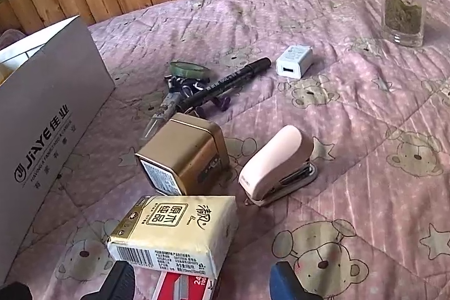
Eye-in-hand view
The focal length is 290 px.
Please tell me the depth of the pink stapler at (282, 167) as seen from the camera. (in mm) No need to be exact. Answer in a sentence.

The camera is separated from the pink stapler at (282, 167) by 191 millimeters.

will need to grip the pink stapler at (282, 167), how wide is it
(in mm) No need to be exact. Answer in a sentence.

The span of the pink stapler at (282, 167) from edge to edge is 60 millimeters.

How far away from the viewer does the white charger at (295, 60) sit (mm)? No need to be exact. Answer in a sentence.

Relative to the camera, the white charger at (295, 60) sits at a depth of 285 millimeters.

